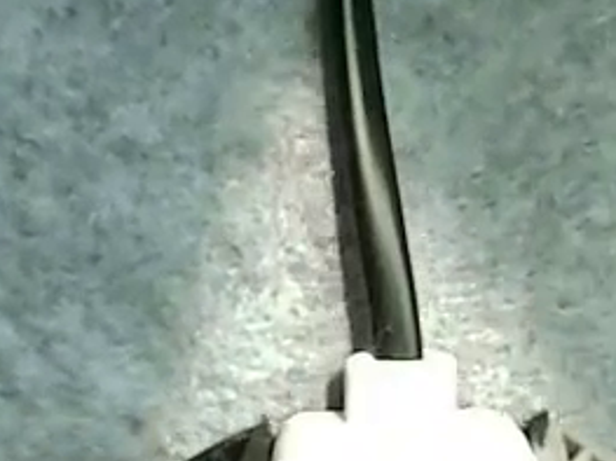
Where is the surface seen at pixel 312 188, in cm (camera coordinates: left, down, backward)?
(-0.1, -0.5, -12.1)

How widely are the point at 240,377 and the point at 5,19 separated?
0.047 m

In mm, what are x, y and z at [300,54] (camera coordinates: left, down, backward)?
(1, -19, -118)

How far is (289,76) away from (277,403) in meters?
0.038

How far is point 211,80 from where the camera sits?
0.388 ft

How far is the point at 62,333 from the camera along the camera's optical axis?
122mm

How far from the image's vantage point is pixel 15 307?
12.1 centimetres

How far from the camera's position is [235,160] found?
120 mm

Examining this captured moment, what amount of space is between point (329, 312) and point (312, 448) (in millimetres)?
16

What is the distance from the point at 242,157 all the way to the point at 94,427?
36 mm

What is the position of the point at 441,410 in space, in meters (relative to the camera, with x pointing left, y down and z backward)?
(-0.015, 0.020, -0.116)

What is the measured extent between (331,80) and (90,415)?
0.048 meters

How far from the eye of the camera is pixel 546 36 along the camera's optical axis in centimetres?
11.7

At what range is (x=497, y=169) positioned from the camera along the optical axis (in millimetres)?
119

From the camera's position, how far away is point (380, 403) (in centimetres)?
11.6

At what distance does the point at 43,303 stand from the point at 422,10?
0.176 feet

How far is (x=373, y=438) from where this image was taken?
0.115 meters

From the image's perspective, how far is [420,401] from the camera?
0.380 feet
